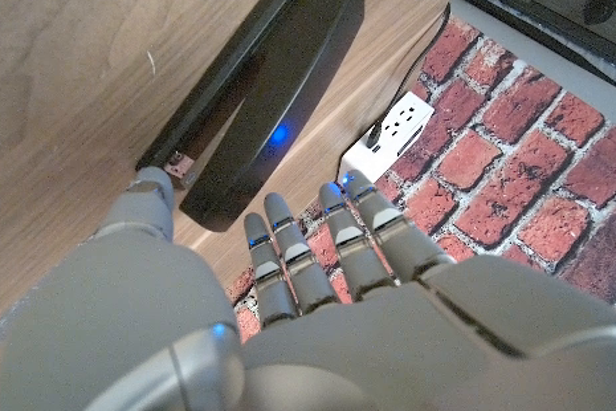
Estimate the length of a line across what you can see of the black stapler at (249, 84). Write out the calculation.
True span ≈ 5.9 cm
Opposite edges: (214, 58), (304, 125)
Span in the image = sqrt((304 - 214)^2 + (125 - 58)^2) = 112 px
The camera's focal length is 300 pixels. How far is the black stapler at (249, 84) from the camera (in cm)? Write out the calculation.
Depth = focal length * true span / span in the image = 300 * 5.9 / 112 = 15.8 cm
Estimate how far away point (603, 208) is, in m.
0.407
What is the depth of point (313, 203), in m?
0.469
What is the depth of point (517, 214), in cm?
42.6
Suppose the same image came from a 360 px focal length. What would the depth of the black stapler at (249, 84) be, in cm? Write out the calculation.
Depth = focal length * true span / span in the image = 360 * 5.9 / 112 = 19.0 cm
